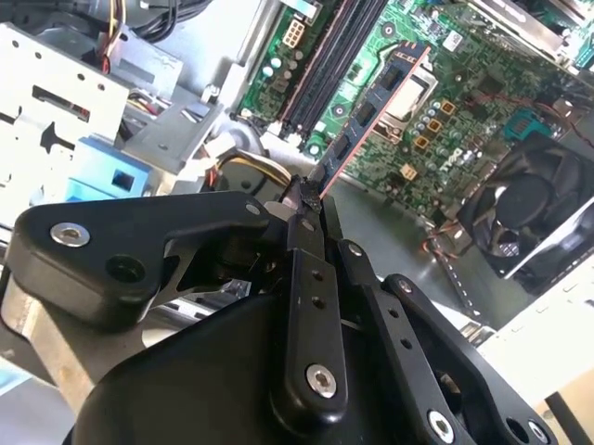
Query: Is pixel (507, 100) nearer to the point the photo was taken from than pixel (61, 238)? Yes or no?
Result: No.
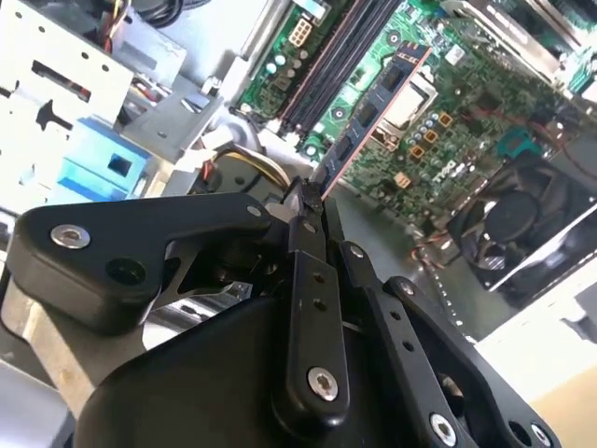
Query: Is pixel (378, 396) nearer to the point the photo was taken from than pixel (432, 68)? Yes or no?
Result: Yes.
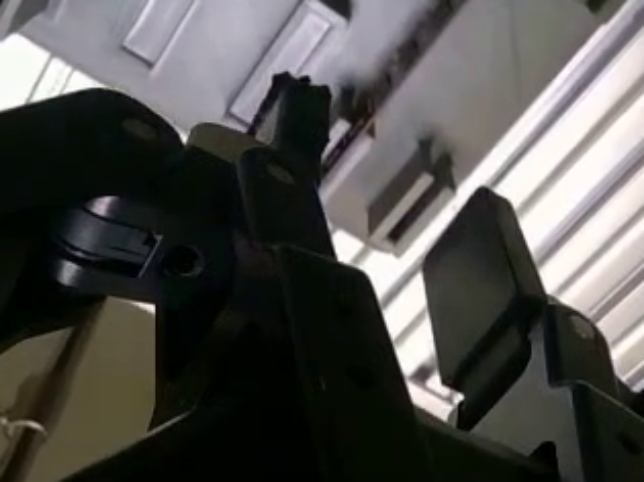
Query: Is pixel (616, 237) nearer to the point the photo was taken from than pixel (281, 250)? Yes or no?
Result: No.
